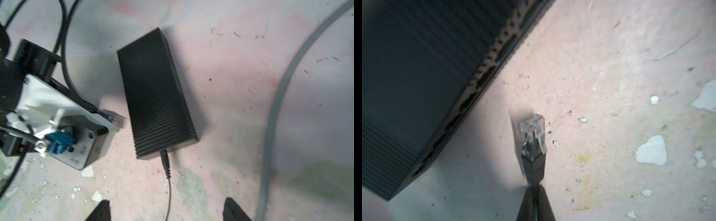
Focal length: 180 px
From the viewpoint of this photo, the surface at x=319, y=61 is 18.6 centimetres away.
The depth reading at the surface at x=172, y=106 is 19.4 centimetres.
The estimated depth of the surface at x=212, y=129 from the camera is 20.2 centimetres.
